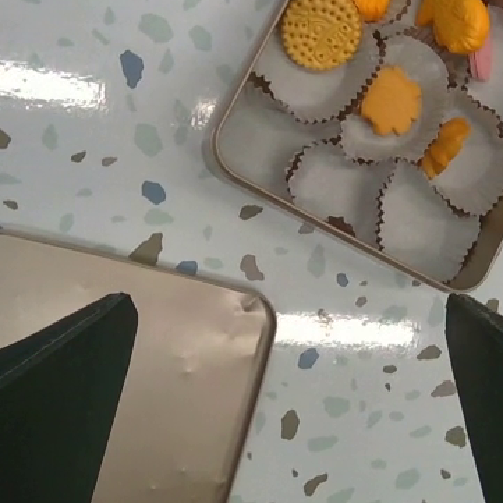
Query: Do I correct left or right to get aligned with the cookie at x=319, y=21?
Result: Right, I think.
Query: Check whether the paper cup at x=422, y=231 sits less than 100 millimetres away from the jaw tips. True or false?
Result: false
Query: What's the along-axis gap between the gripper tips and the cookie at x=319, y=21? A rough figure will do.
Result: Something like 218 millimetres.
